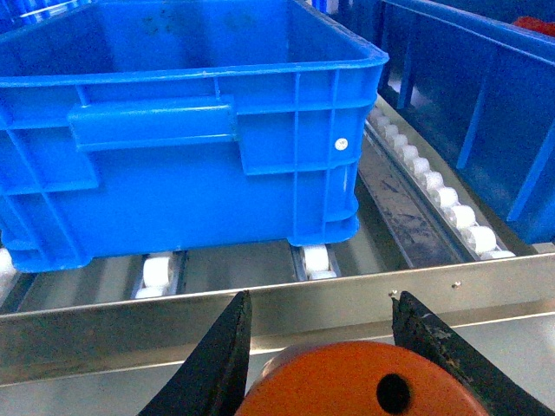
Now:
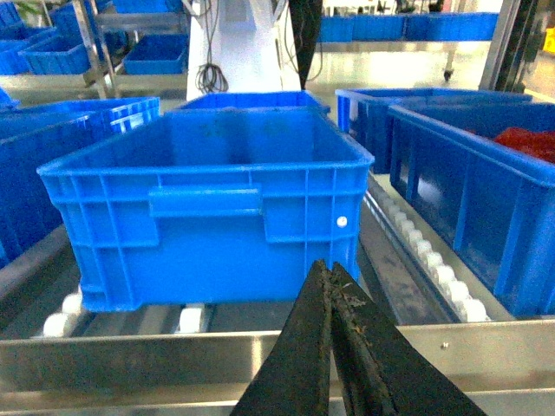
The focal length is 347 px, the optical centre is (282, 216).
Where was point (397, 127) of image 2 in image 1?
[390, 18]
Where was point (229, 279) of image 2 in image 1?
[199, 223]
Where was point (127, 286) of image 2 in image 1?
[67, 240]
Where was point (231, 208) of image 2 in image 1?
[193, 132]
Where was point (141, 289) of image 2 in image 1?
[87, 242]
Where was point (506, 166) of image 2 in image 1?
[551, 62]
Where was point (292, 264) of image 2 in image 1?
[278, 201]
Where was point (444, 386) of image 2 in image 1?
on the gripper
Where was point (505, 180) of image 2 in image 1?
[543, 82]
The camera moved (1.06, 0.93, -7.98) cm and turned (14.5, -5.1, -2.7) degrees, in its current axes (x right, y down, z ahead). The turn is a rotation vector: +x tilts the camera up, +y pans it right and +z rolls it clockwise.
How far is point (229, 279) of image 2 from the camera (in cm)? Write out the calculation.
In image 1: (199, 223)
Lens distortion: small
Without the rotation = (199, 223) rotated by (-14.5, 5.1, 2.7) degrees = (226, 309)
Disparity in y = 309 − 279 = 30 px
Pixels from centre = 309 − 216 = 93 px
Depth = (focal length × move down − pixels from centre × move ahead) / disparity = (347 × 0.93 − 93 × (-7.98)) / 30 = (322.71 − (-742.14)) / 30 = 1064.85 / 30 = 35.5 cm
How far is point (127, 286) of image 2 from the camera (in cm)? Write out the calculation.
In image 1: (67, 240)
Lens distortion: small
Without the rotation = (67, 240) rotated by (-14.5, 5.1, 2.7) degrees = (96, 319)
Disparity in y = 319 − 286 = 33 px
Pixels from centre = 319 − 216 = 103 px
Depth = (focal length × move down − pixels from centre × move ahead) / disparity = (347 × 0.93 − 103 × (-7.98)) / 33 = (322.71 − (-821.94)) / 33 = 1144.65 / 33 = 34.7 cm
